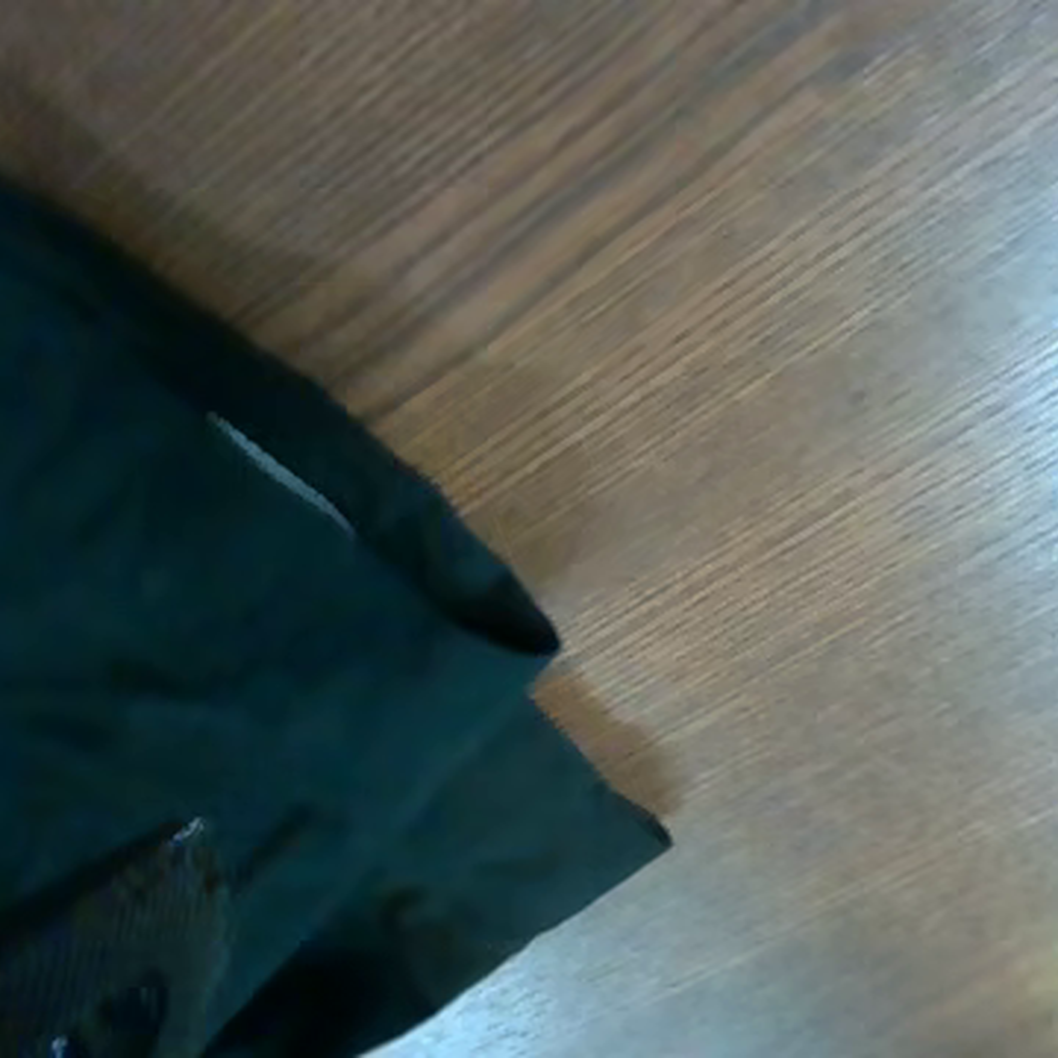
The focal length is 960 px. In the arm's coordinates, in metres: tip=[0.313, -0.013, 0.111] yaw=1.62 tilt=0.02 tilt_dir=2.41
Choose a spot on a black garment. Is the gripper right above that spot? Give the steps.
Black garment: pixel (77, 645)
Going straight down, the gripper lands at: (664, 459)
Gap right in the picture: about -0.138 m
Gap up in the picture: about -0.047 m
Picture right, in the arm's axes = (cos(yaw), sin(yaw)) = (cos(1.62), sin(1.62)) = (-0.049, 0.999)
Picture up, in the arm's axes = (-sin(yaw), cos(yaw)) = (-0.999, -0.049)
Move = gap right * picture right + gap up * picture up = -0.138 * (-0.049, 0.999) + (-0.047) * (-0.999, -0.049) = (0.054, -0.136) m
New position = tip + move = (0.313, -0.013) + (0.054, -0.136) = (0.367, -0.149) m
Length of the move = sqrt(0.054^2 + (-0.136)^2) = 0.146 m
Lined up (within 0.02 m)? 0.146 >= 0.02, so no
